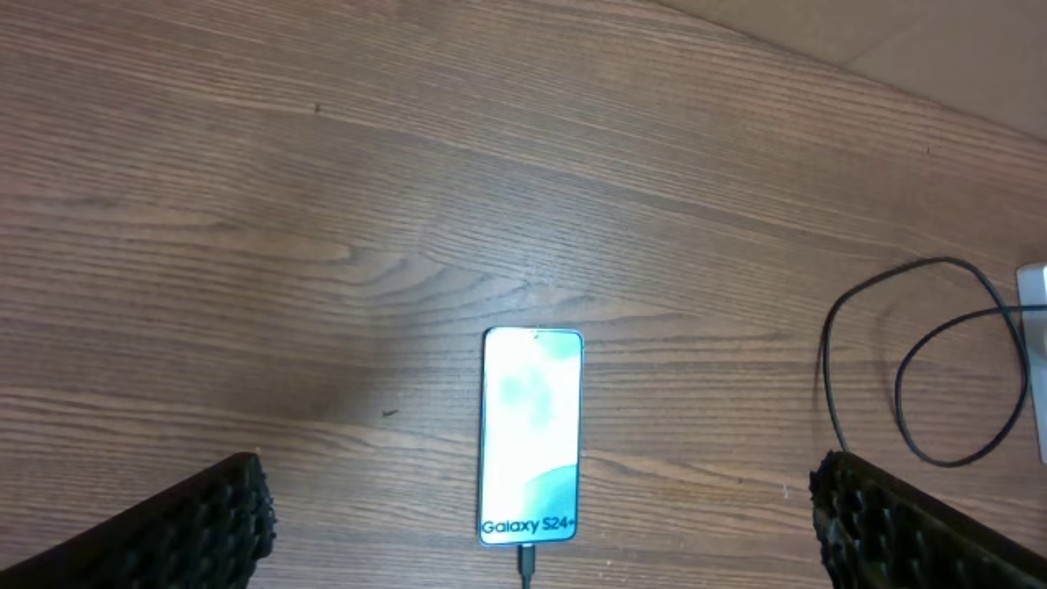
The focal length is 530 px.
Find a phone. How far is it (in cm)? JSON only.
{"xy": [532, 357], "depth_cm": 39.2}
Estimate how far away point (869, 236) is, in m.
0.49
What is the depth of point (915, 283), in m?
0.51
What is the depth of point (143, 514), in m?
0.06
